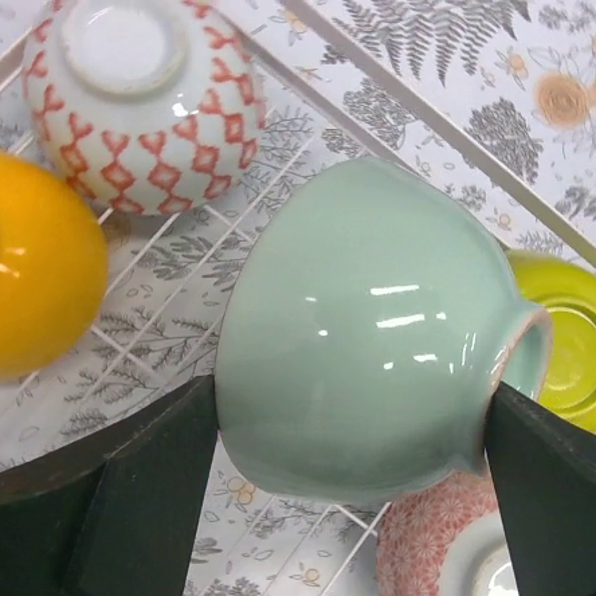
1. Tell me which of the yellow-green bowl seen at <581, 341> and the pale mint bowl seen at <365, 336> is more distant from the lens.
yellow-green bowl
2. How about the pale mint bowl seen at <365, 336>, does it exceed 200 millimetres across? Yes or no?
no
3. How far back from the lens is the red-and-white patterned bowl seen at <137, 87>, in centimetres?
21.8
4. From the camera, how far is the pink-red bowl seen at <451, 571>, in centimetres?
23.6
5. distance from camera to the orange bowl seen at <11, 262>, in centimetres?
20.9
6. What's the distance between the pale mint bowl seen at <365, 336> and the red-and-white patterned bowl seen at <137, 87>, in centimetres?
16.3
